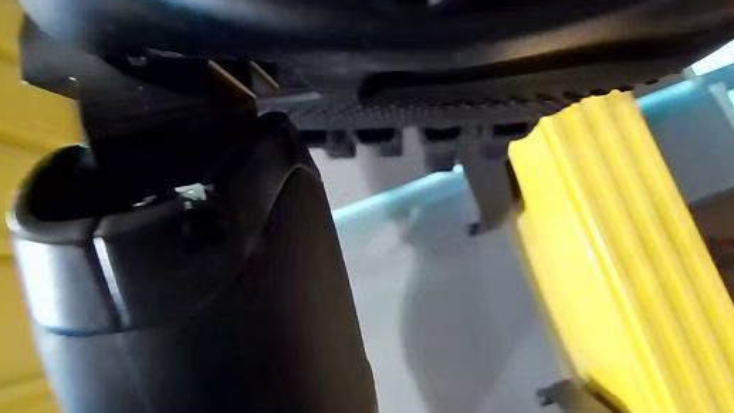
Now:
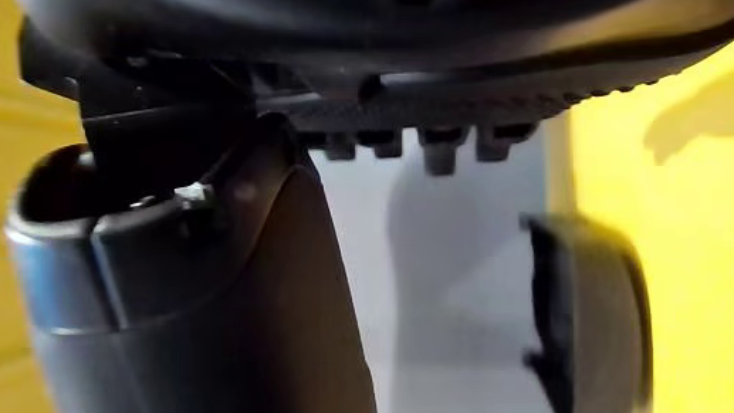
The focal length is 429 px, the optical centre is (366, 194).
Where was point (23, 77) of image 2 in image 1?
on the gripper
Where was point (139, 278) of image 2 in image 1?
on the gripper
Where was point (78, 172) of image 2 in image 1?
on the gripper
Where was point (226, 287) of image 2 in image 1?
on the gripper
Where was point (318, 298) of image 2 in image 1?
on the gripper
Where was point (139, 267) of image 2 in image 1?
on the gripper
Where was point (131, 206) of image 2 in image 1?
on the gripper
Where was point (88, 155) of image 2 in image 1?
on the gripper
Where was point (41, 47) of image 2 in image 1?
on the gripper
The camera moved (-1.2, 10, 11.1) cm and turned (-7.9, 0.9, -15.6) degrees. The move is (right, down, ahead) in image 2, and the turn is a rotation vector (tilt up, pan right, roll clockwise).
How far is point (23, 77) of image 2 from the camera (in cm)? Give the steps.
Same point in image 1: it moves with the camera, so can't triangulate
Depth ≈ 7.8 cm
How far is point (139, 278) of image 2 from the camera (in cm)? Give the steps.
Same point in image 1: it moves with the camera, so can't triangulate
Depth ≈ 5.5 cm
